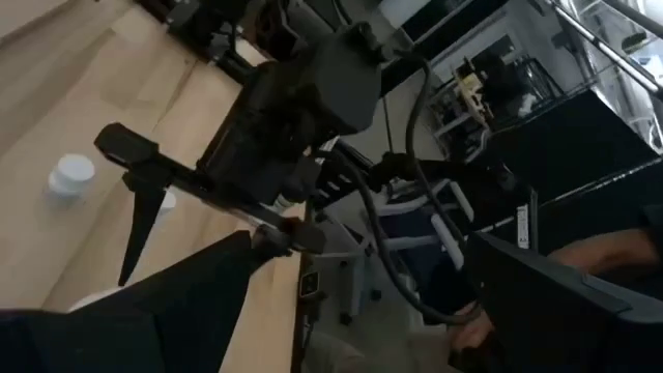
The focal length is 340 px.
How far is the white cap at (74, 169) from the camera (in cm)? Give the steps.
Physical size ≈ 5.0 cm
Endpoints: (58, 194), (84, 156)
Size in pixels = √((84 − 58)² + (194 − 156)²) = 46 px
Distance = focal length × physical size / size in pixels = 340 × 5.0 / 46 = 37.0 cm
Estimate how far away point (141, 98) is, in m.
0.551
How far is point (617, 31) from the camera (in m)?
3.939
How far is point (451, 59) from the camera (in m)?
5.338
